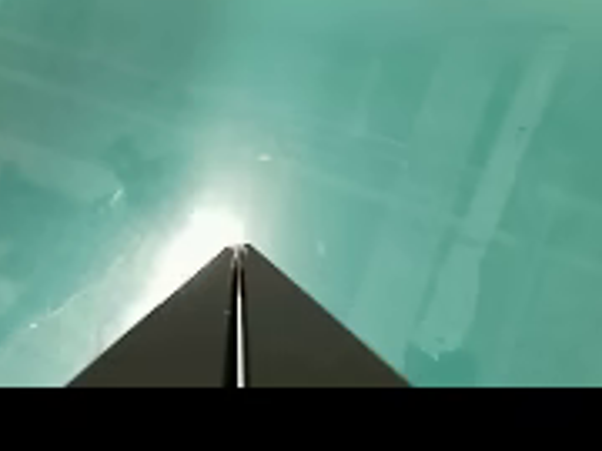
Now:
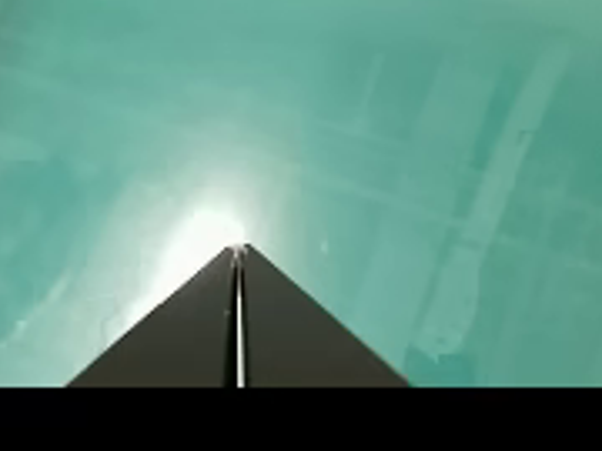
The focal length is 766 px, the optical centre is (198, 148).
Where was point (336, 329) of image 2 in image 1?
on the gripper
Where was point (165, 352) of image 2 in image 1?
on the gripper
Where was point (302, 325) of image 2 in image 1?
on the gripper
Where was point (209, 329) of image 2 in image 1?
on the gripper
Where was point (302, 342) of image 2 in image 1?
on the gripper
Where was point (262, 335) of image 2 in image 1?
on the gripper
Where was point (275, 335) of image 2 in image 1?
on the gripper
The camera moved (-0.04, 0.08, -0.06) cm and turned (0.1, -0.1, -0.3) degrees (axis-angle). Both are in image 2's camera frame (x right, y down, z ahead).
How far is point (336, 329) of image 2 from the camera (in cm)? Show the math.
Match in image 1: it moves with the camera, so can't triangulate
Depth by eye: about 12.1 cm
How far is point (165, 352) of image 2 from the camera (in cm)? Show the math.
Match in image 1: it moves with the camera, so can't triangulate
Depth by eye: about 11.4 cm
